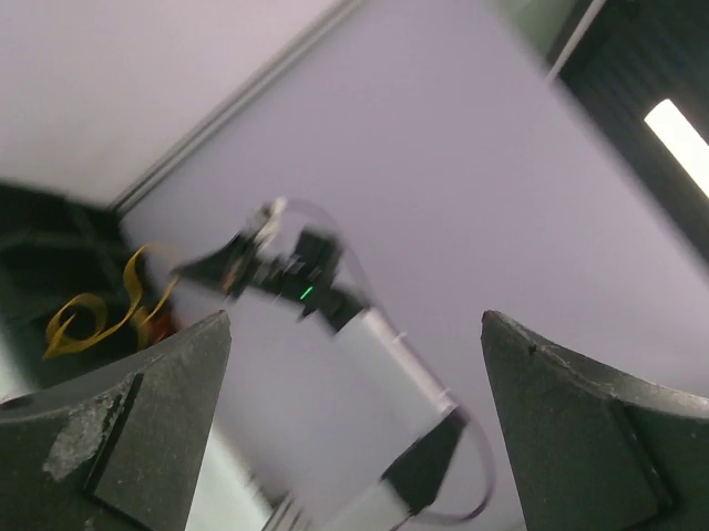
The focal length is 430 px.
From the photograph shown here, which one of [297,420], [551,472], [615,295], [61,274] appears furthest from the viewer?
[297,420]

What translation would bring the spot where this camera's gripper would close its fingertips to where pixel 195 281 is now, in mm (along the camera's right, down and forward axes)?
(-230, 1, 467)

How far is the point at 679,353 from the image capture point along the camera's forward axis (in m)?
0.798

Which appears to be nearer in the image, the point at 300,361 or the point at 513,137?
the point at 513,137

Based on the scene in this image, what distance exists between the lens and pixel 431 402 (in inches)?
21.48

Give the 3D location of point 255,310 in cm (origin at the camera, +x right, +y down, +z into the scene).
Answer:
(-22.0, 8.9, 92.4)

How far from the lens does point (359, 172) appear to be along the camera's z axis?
0.889 m

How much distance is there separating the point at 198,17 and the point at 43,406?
76.6 centimetres

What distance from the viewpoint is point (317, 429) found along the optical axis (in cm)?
90.8

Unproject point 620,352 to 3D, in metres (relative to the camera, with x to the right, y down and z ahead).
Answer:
(0.497, 0.159, 0.813)

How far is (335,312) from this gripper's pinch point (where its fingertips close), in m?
0.444

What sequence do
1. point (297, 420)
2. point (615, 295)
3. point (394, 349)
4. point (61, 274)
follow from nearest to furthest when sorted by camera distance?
point (394, 349) < point (61, 274) < point (615, 295) < point (297, 420)

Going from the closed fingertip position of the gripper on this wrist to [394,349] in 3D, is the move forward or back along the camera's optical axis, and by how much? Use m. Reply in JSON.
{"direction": "forward", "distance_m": 0.430}

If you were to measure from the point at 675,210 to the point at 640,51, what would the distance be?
95.7cm

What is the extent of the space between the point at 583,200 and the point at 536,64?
0.920ft

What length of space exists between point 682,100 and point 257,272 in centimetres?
248.0

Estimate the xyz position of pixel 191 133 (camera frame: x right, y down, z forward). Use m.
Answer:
(-0.357, -0.290, 0.920)

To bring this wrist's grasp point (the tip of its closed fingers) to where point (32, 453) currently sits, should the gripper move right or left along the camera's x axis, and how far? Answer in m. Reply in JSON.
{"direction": "left", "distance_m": 0.044}

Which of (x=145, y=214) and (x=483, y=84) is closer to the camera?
(x=483, y=84)

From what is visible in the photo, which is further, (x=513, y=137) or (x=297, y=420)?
(x=297, y=420)

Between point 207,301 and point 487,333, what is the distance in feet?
2.883

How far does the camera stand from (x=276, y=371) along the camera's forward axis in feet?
3.013

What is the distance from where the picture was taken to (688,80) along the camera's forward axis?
2.048 meters

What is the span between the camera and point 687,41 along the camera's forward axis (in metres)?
1.929

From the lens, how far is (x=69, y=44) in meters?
0.581

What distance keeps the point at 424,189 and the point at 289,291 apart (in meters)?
0.399

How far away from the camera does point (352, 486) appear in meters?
0.899
